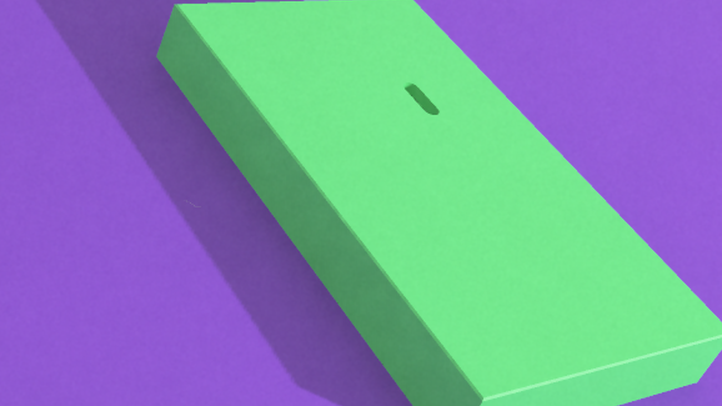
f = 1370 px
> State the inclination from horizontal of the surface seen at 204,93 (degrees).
90
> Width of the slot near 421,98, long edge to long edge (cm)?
0.5
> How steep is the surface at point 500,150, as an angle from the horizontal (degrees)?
0
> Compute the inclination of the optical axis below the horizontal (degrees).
35
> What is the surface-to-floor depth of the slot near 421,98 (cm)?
0.4
